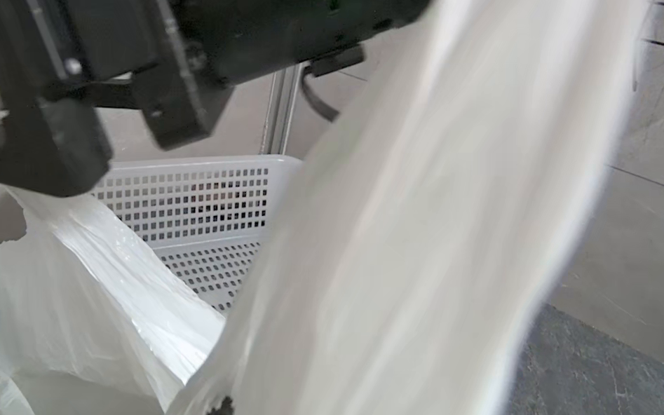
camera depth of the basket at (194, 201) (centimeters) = 58
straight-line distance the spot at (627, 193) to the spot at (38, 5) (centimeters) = 75
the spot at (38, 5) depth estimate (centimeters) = 9
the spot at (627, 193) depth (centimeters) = 70
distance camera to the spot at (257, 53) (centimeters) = 13
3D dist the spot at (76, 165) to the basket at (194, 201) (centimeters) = 50
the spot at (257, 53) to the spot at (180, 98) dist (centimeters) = 3
